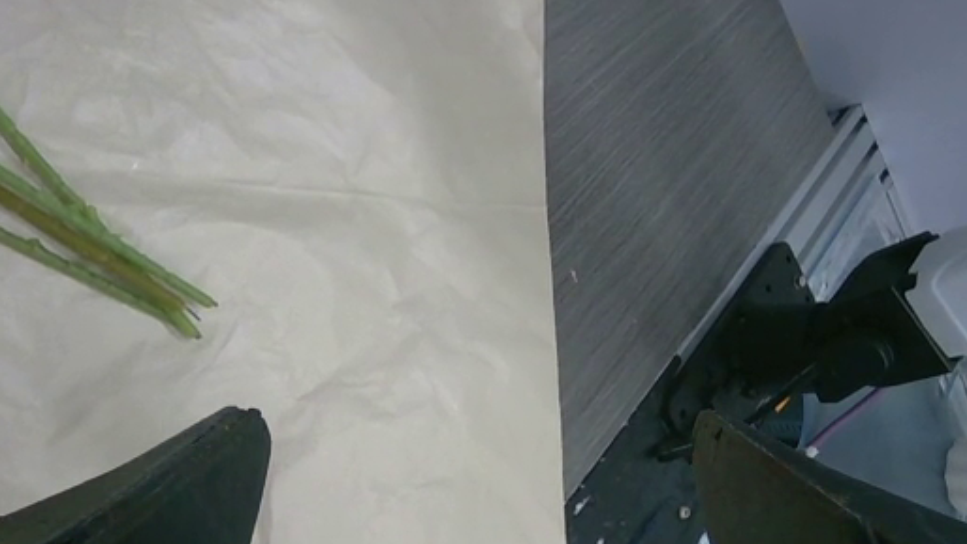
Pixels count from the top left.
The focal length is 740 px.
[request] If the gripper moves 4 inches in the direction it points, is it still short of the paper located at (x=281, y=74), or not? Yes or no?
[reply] Yes.
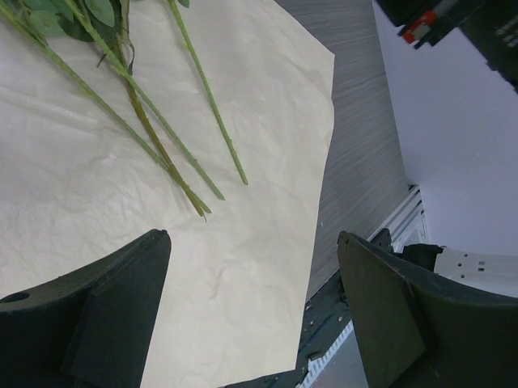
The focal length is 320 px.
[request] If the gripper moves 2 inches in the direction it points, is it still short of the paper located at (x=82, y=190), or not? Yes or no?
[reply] Yes.
